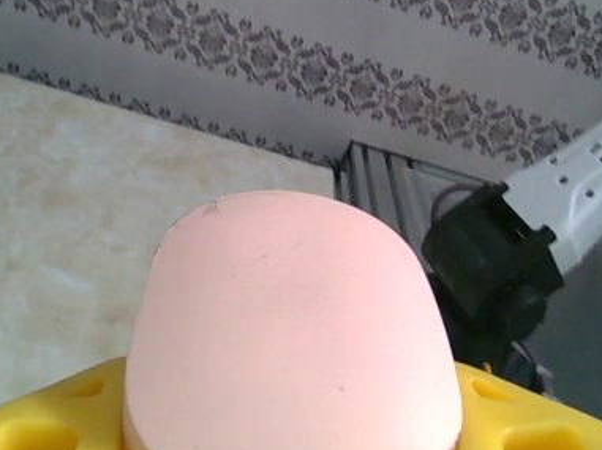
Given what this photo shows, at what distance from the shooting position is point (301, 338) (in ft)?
0.247

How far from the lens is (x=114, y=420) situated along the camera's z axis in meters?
0.073

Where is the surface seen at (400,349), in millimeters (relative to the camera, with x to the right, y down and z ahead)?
(12, 15, 77)

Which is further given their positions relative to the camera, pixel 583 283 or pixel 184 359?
pixel 583 283

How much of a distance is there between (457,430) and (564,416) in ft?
0.046

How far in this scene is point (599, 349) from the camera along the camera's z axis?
60.4 cm

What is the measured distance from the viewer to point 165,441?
0.064 meters

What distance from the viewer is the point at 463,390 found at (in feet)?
0.266

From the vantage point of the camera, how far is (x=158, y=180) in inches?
22.37

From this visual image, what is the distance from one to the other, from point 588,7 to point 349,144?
0.978 ft

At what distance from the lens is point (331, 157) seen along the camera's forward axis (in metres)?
0.761

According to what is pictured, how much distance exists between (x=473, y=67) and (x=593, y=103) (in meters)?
0.153

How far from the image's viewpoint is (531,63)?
0.689m

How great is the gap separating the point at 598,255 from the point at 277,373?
757mm

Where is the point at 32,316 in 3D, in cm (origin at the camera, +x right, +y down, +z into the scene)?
(-17.9, 6.1, 41.5)

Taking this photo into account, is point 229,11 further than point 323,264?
Yes

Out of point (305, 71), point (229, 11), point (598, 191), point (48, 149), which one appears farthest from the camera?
point (305, 71)

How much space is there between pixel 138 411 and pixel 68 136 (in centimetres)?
55.4

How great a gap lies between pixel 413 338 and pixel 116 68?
677 millimetres

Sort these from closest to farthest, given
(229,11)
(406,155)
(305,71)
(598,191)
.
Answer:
(598,191) → (229,11) → (305,71) → (406,155)

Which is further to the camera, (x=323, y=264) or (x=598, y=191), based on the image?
(x=598, y=191)

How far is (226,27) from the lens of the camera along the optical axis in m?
0.660

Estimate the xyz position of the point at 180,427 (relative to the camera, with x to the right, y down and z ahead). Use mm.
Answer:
(-12, 21, 65)
